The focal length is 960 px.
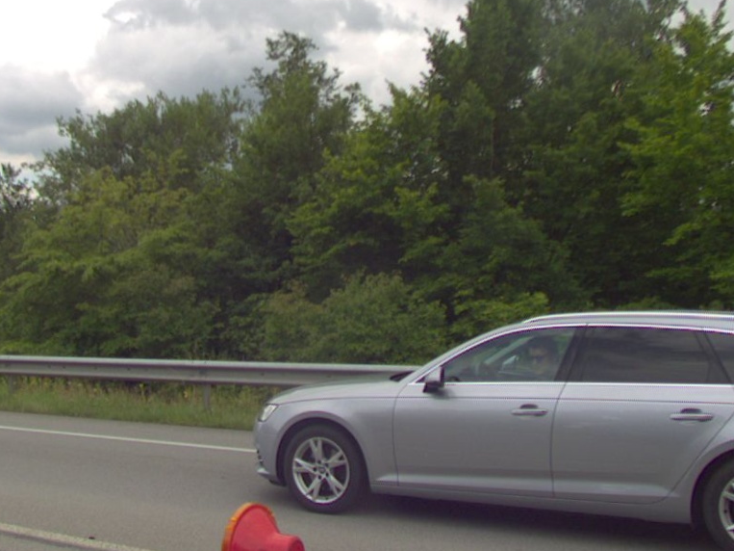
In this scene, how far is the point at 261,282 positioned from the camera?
20.2 metres

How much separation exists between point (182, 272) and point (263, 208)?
235 cm

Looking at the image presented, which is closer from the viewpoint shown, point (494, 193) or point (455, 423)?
point (455, 423)

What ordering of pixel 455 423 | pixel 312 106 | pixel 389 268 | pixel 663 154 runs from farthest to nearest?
pixel 312 106 → pixel 389 268 → pixel 663 154 → pixel 455 423

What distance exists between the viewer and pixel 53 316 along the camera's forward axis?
67.9ft

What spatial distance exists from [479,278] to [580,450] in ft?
37.8

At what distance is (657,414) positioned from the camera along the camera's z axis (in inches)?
238

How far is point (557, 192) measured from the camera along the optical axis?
18.2 m

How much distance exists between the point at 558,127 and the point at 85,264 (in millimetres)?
9429

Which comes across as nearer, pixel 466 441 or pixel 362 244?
pixel 466 441

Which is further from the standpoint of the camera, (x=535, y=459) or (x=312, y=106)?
(x=312, y=106)

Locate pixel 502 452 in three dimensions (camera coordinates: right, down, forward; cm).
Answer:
(85, 110, 639)

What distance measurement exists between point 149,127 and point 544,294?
208 ft

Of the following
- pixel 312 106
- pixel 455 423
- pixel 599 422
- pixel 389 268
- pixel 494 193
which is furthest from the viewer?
pixel 312 106

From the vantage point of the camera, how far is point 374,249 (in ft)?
70.5

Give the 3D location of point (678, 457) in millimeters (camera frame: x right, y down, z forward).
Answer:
(1779, 1028, 5957)

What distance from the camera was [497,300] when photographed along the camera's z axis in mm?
17408

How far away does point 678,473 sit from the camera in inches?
234

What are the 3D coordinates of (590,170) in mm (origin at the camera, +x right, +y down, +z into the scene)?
(3696, -1724, 17271)

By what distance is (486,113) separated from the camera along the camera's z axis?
18293 mm

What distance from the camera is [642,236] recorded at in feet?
70.5

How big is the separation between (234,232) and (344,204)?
449cm

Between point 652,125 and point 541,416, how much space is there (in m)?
14.9
